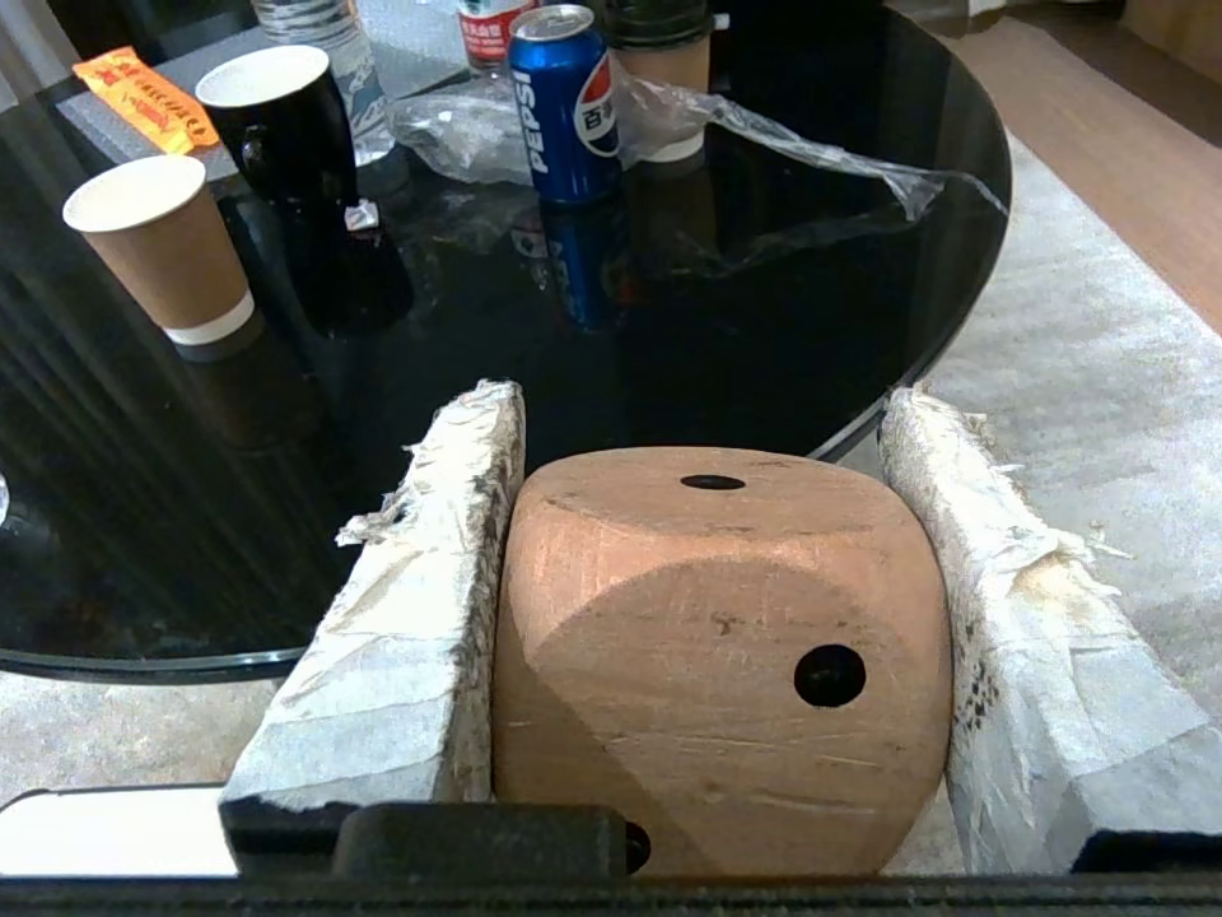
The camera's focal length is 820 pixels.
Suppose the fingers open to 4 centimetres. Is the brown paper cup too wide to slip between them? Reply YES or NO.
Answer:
YES.
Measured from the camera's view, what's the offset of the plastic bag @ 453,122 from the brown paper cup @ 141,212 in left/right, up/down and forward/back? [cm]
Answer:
14.5 centimetres to the right, 10.9 centimetres up, 14.2 centimetres forward.
